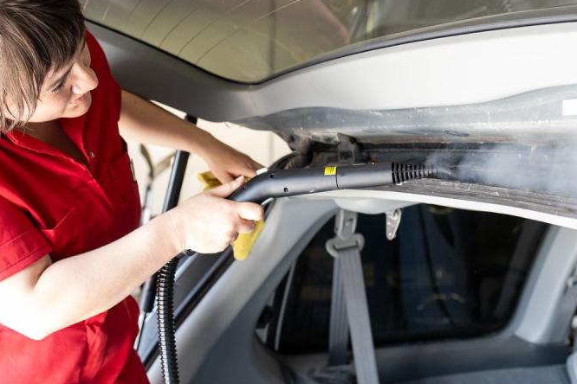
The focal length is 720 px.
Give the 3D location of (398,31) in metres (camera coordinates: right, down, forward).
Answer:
(0.13, -0.19, 0.84)

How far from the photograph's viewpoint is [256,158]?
12.9 feet

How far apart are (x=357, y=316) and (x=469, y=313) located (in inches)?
24.6

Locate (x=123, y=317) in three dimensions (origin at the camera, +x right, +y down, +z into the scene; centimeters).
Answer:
(-29, 22, 126)

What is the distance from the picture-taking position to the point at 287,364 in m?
1.86

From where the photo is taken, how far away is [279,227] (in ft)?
5.43

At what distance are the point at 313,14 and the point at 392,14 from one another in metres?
0.14

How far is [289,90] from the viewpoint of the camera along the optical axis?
112 centimetres

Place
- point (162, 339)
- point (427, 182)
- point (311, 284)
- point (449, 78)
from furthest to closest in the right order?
point (311, 284) > point (162, 339) > point (427, 182) > point (449, 78)

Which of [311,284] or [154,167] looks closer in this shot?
[311,284]

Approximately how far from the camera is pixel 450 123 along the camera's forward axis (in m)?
0.90

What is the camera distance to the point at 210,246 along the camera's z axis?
3.49ft

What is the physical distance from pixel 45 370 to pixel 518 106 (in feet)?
2.60

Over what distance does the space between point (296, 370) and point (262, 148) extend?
2288mm

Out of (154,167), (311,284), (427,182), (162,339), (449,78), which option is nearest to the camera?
(449,78)

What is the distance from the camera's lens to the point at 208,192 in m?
1.12

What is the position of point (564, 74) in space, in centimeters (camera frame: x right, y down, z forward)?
(25, -11, 66)

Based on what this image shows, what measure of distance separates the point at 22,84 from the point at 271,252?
0.85 meters

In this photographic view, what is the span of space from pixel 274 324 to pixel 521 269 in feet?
2.73

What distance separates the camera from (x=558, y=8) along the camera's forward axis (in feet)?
2.06

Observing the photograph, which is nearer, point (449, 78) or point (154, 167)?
point (449, 78)

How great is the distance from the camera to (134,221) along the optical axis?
1.24m

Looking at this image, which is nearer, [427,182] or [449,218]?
[427,182]
